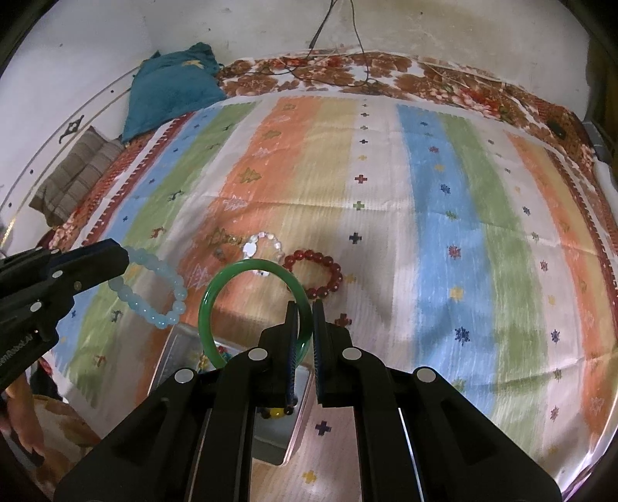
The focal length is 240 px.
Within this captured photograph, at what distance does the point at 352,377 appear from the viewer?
71 mm

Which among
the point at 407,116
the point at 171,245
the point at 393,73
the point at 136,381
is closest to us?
the point at 136,381

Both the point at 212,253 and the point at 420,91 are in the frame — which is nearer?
the point at 212,253

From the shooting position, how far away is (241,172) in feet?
1.305

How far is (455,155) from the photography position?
37.5cm

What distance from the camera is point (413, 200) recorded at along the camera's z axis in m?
0.321

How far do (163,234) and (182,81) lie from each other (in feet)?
2.026

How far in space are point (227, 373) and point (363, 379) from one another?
0.043m

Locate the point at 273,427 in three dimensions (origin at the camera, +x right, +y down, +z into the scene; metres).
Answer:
(-0.035, 0.174, 0.189)

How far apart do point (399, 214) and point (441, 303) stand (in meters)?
0.135

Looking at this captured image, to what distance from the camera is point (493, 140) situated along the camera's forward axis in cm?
40.9

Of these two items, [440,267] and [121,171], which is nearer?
[440,267]

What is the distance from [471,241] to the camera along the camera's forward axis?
276 mm

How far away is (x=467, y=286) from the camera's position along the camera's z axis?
0.246 meters

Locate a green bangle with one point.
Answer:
(214, 291)

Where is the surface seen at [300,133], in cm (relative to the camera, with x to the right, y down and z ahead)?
(-1.7, -24.6, 44.6)

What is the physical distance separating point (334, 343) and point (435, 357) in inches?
7.24

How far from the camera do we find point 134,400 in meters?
0.196
